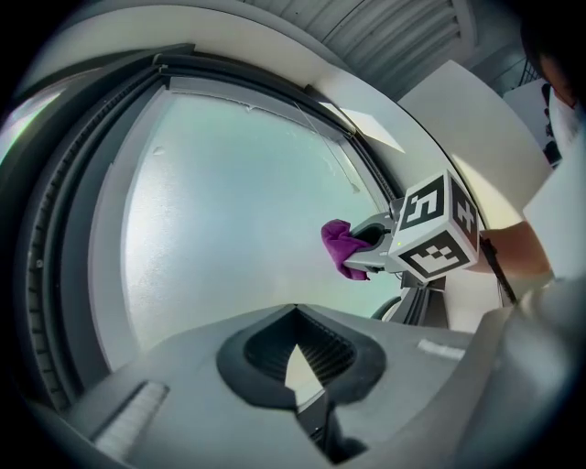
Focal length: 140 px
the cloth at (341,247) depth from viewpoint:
22 centimetres
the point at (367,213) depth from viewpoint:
48 centimetres
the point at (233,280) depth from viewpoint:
16 centimetres
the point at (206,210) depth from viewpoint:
18 centimetres
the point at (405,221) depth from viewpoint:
11 centimetres
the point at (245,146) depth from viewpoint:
27 centimetres
